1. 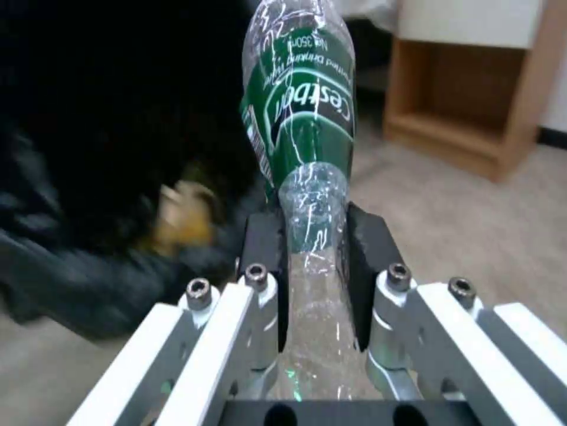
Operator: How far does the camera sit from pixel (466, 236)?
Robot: Approximately 25.7 inches.
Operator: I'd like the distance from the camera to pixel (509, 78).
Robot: Approximately 38.8 inches.
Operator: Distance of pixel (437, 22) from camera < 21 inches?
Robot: No.
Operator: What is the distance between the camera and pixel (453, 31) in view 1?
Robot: Approximately 32.4 inches.
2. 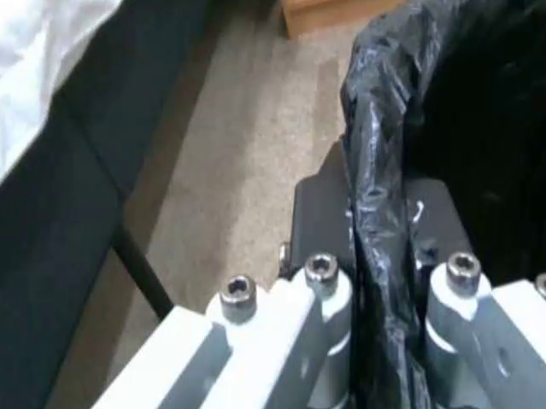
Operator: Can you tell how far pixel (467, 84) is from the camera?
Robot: Approximately 6.3 inches.
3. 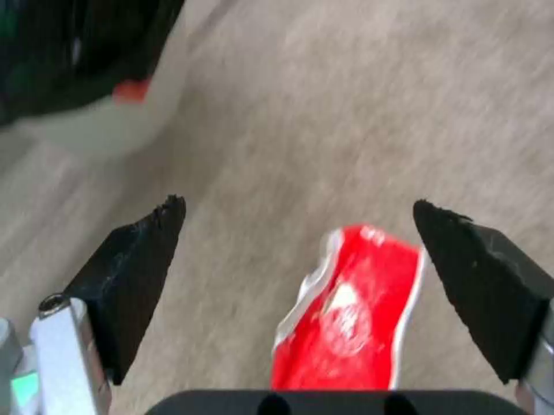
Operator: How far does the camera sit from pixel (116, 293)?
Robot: Approximately 2.9 inches.
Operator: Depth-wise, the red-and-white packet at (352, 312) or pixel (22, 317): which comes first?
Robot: The red-and-white packet at (352, 312).
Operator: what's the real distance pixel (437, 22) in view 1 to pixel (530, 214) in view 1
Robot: Approximately 18.7 inches.
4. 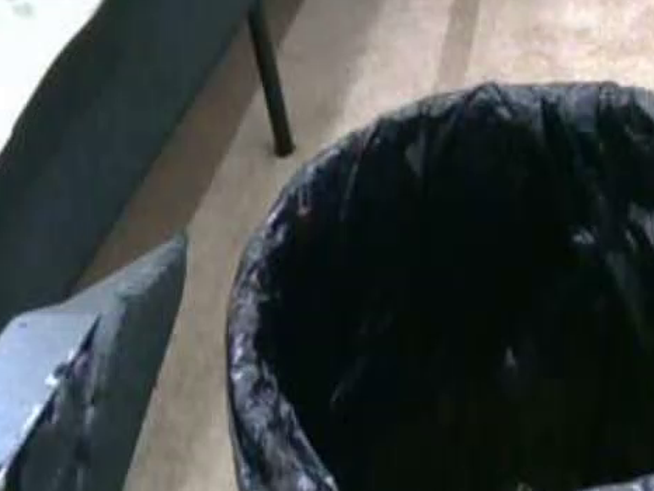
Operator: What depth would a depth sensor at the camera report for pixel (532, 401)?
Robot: Approximately 17.4 inches.
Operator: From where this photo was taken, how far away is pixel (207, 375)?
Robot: Approximately 28.1 inches.
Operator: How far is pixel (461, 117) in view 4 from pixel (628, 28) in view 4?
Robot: Approximately 28.9 inches.
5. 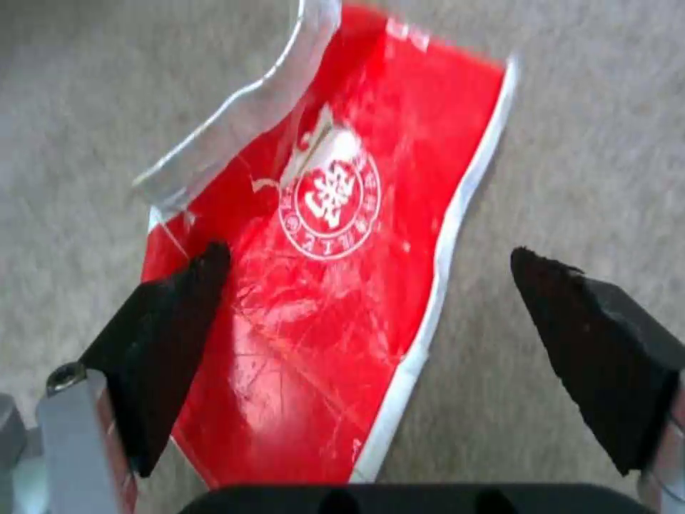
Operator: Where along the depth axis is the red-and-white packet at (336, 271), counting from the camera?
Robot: Approximately 4.9 inches.
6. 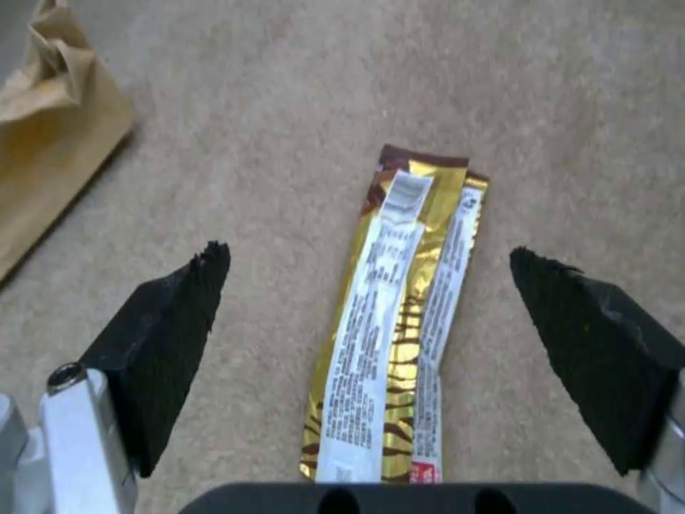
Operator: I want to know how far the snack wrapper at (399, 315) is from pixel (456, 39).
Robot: Approximately 8.3 inches.
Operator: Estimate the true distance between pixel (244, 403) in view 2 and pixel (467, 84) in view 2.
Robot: Approximately 5.5 inches.
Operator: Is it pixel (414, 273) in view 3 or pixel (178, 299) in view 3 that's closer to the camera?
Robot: Pixel (414, 273) in view 3.
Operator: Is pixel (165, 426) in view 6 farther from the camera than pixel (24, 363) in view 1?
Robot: No.
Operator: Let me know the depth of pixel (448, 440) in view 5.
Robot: Approximately 4.5 inches.
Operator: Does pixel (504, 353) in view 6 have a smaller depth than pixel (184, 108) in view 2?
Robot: Yes.
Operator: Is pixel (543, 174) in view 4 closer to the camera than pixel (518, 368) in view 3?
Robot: No.
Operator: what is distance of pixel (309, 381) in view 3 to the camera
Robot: Approximately 8.2 inches.
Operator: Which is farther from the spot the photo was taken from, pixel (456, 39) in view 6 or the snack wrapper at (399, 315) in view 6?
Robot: Pixel (456, 39) in view 6.
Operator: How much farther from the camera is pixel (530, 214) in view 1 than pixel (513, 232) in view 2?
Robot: 19.9 inches.
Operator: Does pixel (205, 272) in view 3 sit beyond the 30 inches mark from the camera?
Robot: No.
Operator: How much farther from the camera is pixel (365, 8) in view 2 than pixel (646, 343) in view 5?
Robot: 35.5 inches.
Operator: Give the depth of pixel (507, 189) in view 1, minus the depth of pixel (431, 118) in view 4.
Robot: 16.0 inches.
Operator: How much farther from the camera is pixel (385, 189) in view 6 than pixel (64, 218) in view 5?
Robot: 2.9 inches.
